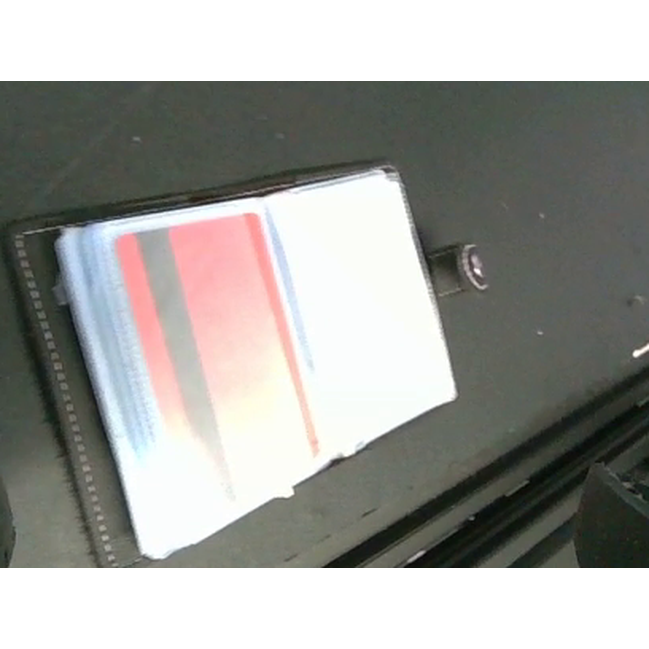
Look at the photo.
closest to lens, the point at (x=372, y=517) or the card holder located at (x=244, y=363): The card holder located at (x=244, y=363).
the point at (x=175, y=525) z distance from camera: 176 millimeters.
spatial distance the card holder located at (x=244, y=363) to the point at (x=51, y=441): 60 millimeters.
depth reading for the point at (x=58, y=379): 169 millimeters.
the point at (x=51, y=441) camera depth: 171 millimeters.
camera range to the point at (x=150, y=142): 193 millimeters.
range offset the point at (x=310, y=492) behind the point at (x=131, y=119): 32 millimeters.
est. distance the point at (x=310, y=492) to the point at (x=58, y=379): 97 millimeters.
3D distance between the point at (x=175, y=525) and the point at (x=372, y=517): 94 millimeters.
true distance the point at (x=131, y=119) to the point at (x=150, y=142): 9 millimeters.
